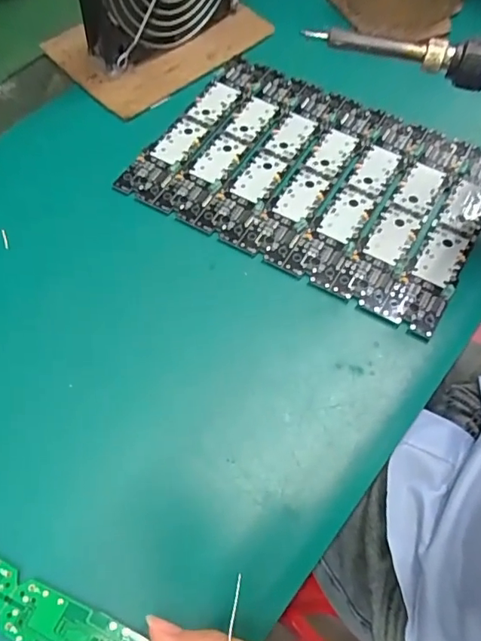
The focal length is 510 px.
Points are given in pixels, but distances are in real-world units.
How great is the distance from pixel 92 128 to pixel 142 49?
0.237 feet

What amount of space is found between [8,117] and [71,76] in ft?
0.169

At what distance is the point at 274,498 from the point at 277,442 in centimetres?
2.8

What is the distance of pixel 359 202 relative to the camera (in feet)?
1.030

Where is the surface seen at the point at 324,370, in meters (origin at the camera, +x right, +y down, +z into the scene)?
(0.042, 0.029, 0.259)

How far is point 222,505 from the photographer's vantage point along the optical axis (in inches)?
9.16

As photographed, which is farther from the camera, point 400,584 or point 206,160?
point 400,584

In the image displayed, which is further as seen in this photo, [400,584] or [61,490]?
[400,584]

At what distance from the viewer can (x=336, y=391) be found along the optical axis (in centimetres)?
25.5

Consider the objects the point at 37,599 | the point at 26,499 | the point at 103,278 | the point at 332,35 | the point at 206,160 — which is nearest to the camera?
the point at 37,599

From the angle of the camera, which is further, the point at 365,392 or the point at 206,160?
the point at 206,160

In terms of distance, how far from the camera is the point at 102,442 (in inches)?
10.03

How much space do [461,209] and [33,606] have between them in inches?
11.93

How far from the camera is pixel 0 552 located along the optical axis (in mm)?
201

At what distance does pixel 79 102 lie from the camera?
0.348 m

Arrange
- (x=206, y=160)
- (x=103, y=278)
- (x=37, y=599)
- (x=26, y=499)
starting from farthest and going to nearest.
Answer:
(x=206, y=160) → (x=103, y=278) → (x=26, y=499) → (x=37, y=599)

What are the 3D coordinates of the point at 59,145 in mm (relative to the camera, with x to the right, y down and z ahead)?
(-115, -106, 324)

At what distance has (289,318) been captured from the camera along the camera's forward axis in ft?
0.908

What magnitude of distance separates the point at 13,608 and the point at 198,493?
9.2 centimetres

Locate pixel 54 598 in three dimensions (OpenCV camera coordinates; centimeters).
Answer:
(-7.7, 11.6, 19.1)

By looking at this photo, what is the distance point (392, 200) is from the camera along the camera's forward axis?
1.036 feet

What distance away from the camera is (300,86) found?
1.200ft
